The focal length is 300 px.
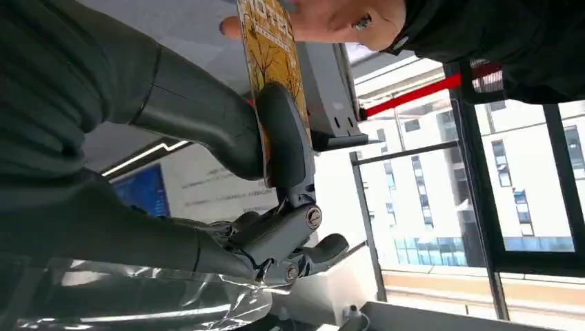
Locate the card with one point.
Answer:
[272,65]

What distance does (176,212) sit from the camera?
17.031 feet

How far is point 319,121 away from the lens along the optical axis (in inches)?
47.47

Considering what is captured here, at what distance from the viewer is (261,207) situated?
3717 millimetres

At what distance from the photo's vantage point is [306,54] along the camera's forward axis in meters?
1.197
